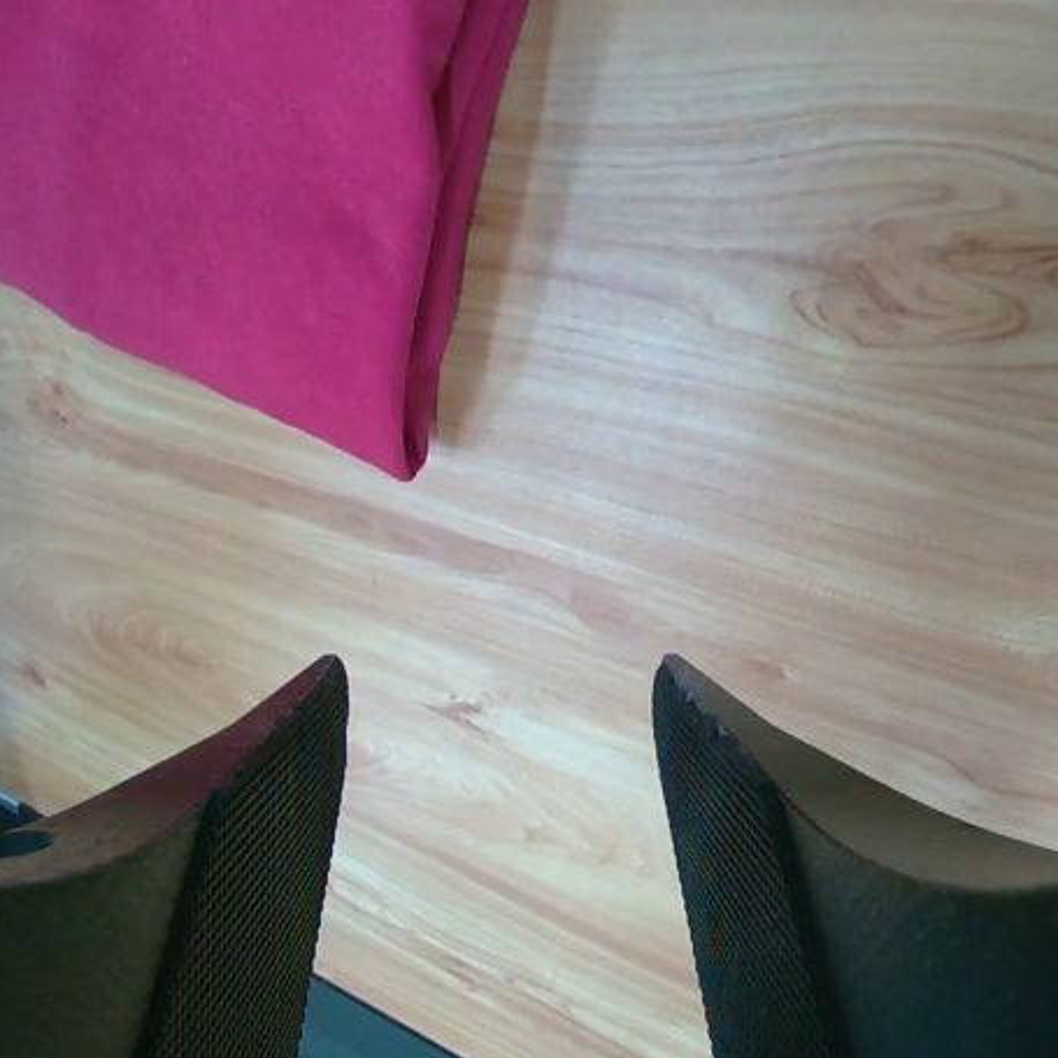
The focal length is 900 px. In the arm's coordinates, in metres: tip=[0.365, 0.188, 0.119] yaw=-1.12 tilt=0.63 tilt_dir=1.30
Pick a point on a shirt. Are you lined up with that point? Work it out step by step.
Shirt: at (170, 187)
Going straight down, the gripper lands at: (697, 477)
Gap right in the image ≈ -0.133 m
Gap up in the image ≈ 0.068 m
Image right, in the arm's axes = (cos(yaw), sin(yaw)) = (cos(-1.12), sin(-1.12)) = (0.436, -0.900)
Image up, in the arm's axes = (-sin(yaw), cos(yaw)) = (0.900, 0.436)
Move = gap right · image right + gap up · image up = -0.133 · (0.436, -0.900) + 0.068 · (0.900, 0.436) = (0.003, 0.149) m
New position = tip + move = (0.365, 0.188) + (0.003, 0.149) = (0.368, 0.337) m
Length of the move = √(0.003² + 0.149²) = 0.149 m
Lined up (within 0.02 m)? 0.149 ≥ 0.02, so no
